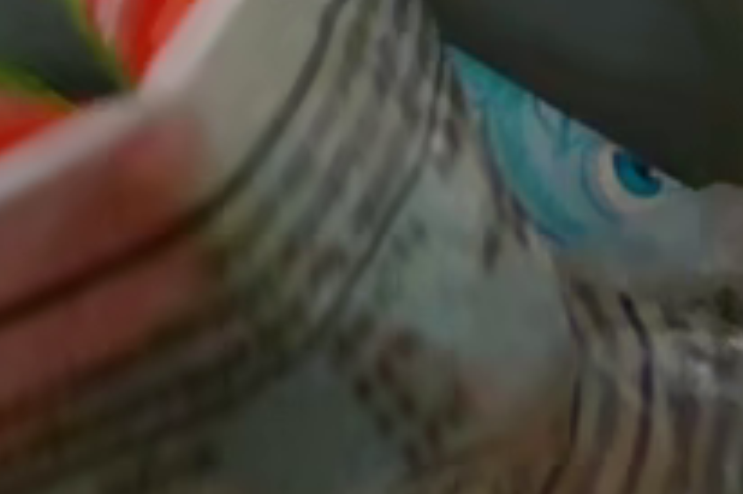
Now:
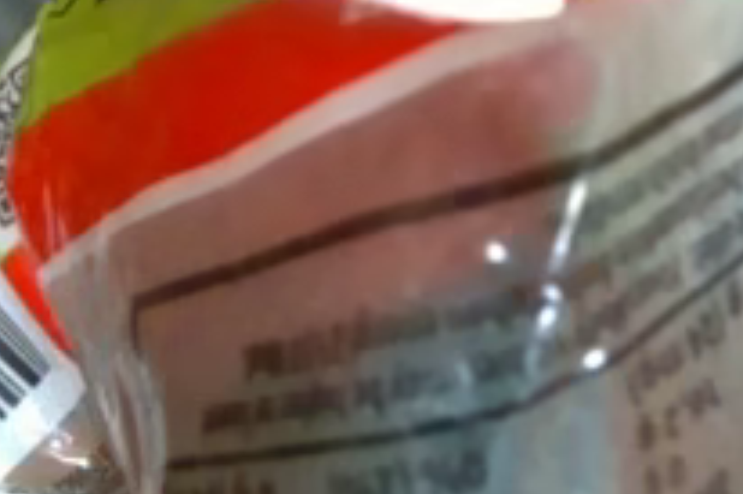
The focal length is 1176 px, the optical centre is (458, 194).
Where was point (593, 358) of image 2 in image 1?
moved
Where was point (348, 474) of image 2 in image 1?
moved
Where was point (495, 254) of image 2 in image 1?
moved
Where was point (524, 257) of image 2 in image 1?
moved
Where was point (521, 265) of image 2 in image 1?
moved
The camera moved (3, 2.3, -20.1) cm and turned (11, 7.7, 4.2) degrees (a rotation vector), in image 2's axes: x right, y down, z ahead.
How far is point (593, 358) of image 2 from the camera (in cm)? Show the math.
Match in image 1: it moved, so can't triangulate
Depth ≈ 6.1 cm
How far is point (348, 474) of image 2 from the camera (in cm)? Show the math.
Match in image 1: it moved, so can't triangulate
Depth ≈ 6.1 cm
